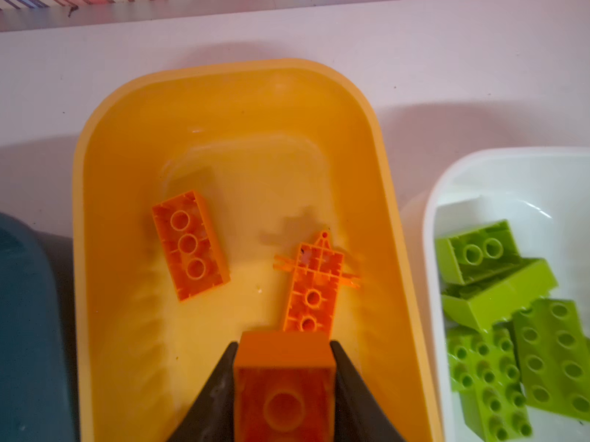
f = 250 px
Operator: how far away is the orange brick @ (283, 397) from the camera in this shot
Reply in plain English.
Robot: Roughly 0.073 m from the viewpoint.
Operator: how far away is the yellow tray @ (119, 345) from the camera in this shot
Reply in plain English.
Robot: Roughly 0.129 m from the viewpoint.
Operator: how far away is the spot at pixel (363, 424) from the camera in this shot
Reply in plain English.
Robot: Roughly 0.060 m from the viewpoint.
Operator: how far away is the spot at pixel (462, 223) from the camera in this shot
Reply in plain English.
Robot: Roughly 0.202 m from the viewpoint.
